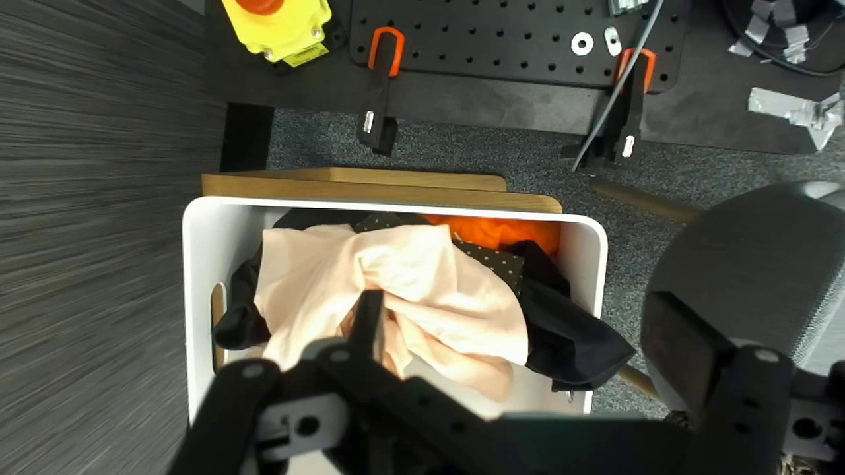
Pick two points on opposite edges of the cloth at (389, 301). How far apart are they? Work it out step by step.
True size ~ 26.6 cm
Endpoints: (258, 283), (525, 321)
Size in pixels = sqrt((525 - 258)**2 + (321 - 283)**2) = 270 px
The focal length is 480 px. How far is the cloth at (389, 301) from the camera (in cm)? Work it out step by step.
Depth = focal length * true size / size in pixels = 480 * 26.6 / 270 = 47.3 cm
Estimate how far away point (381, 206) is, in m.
0.429
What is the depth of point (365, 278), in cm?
43.1
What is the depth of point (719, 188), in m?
1.252
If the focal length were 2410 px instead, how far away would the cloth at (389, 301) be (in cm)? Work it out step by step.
Depth = focal length * true size / size in pixels = 2410 * 26.6 / 270 = 237.4 cm
